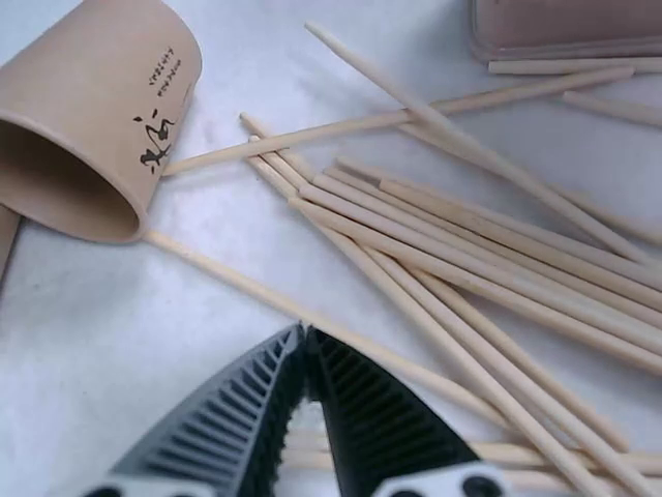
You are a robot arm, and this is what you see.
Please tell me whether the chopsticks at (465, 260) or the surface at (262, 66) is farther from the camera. The surface at (262, 66) sits farther back.
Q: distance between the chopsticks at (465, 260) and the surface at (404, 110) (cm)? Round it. Best guess: 7 cm.
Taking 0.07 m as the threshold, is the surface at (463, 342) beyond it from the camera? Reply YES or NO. YES
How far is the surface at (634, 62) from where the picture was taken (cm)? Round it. 18 cm, roughly.
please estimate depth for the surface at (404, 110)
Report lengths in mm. It's about 197 mm away.
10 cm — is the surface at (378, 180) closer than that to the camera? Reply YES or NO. NO
